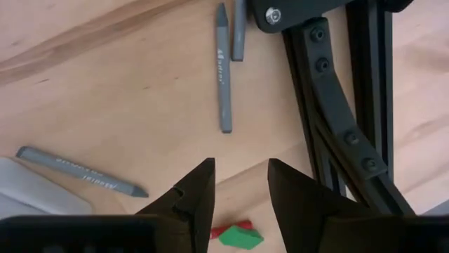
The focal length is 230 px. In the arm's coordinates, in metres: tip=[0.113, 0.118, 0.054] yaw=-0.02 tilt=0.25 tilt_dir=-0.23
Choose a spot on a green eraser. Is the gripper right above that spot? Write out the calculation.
Green eraser: at (240, 236)
Going straight down, the gripper lands at: (214, 117)
Gap right in the image ≈ 0.021 m
Gap up in the image ≈ -0.117 m
Image right, in the arm's axes = (cos(yaw), sin(yaw)) = (cos(-0.02), sin(-0.02)) = (1.000, -0.020)
Image up, in the arm's axes = (-sin(yaw), cos(yaw)) = (0.020, 1.000)
Move = gap right × image right + gap up × image up = 0.021 × (1.000, -0.020) + (-0.117) × (0.020, 1.000) = (0.019, -0.117) m
Goal = tip + move = (0.113, 0.118) + (0.019, -0.117) = (0.132, 0.001) m
Length of the move = √(0.019² + (-0.117)²) = 0.119 m
Lined up (within 0.02 m)? 0.119 ≥ 0.02, so no
